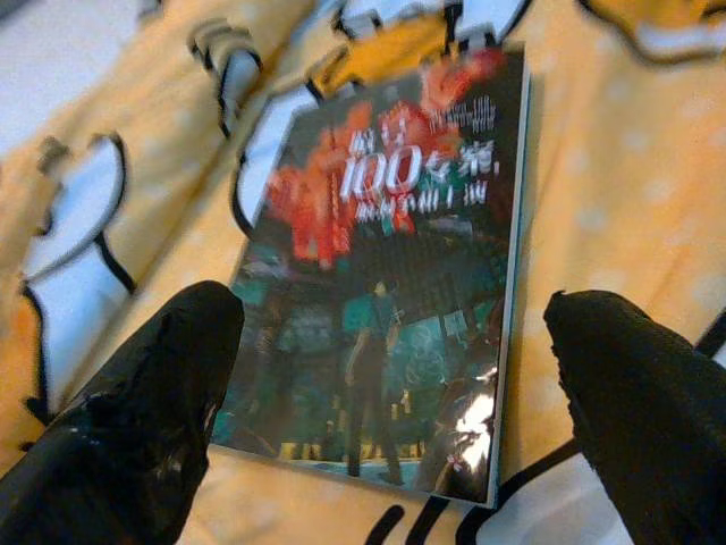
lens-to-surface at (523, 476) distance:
5 inches
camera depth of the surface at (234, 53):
12 inches
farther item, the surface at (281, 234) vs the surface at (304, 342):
the surface at (281, 234)
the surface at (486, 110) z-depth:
8 inches
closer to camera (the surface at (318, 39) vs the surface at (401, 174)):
the surface at (401, 174)
